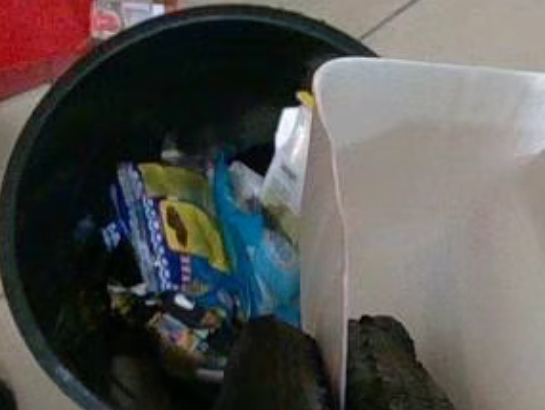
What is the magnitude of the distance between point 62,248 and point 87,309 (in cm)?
4.7

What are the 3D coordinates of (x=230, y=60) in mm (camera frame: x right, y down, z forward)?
(-27, -89, 491)

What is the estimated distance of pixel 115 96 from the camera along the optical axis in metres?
0.488

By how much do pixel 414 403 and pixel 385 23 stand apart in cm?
68.5

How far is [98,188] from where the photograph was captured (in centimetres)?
52.0

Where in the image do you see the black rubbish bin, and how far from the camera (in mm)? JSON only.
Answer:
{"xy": [69, 150], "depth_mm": 482}

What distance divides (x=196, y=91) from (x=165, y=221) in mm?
89

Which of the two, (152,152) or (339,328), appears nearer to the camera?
(339,328)

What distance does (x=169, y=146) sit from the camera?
0.552m

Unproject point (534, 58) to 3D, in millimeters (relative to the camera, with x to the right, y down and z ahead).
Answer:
(236, -130, 712)

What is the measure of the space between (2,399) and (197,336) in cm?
19.9

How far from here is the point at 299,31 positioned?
0.454 meters

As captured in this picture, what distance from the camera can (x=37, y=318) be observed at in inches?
16.68

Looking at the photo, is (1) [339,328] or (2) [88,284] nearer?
(1) [339,328]

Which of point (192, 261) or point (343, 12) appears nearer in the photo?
point (192, 261)

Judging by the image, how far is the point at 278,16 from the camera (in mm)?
454

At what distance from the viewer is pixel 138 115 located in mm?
515

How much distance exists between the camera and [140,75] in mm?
486
